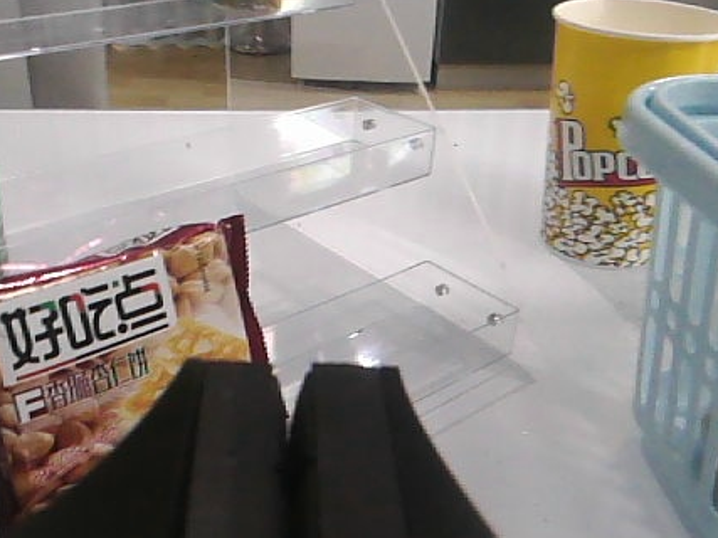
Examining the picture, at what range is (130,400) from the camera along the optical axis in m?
0.359

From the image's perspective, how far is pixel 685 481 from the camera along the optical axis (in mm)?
408

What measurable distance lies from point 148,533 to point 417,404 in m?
0.416

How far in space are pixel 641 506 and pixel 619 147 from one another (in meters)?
0.258

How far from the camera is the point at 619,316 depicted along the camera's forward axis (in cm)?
57.9

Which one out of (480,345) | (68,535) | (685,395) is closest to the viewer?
(68,535)

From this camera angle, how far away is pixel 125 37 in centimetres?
43.7

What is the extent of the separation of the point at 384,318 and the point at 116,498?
48.5 centimetres

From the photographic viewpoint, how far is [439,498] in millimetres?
88

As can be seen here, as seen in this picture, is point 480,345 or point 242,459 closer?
point 242,459

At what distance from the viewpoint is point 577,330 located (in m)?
0.562

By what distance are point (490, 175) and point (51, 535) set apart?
0.740 m

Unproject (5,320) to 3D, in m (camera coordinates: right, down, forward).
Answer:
(-0.141, 0.021, 0.322)

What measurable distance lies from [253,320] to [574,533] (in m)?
0.182

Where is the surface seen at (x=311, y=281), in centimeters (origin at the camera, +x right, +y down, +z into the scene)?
(-3.4, 0.9, 60.2)

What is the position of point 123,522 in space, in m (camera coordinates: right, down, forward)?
(-0.022, 0.023, 0.076)

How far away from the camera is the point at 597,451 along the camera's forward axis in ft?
1.506

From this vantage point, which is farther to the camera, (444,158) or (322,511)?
(444,158)

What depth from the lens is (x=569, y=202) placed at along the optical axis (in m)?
0.625

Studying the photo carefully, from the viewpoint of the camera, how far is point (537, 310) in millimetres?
581

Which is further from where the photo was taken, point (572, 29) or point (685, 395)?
point (572, 29)

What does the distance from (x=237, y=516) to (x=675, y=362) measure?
0.357 metres

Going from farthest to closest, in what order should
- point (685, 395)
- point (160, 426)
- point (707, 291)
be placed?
point (685, 395)
point (707, 291)
point (160, 426)
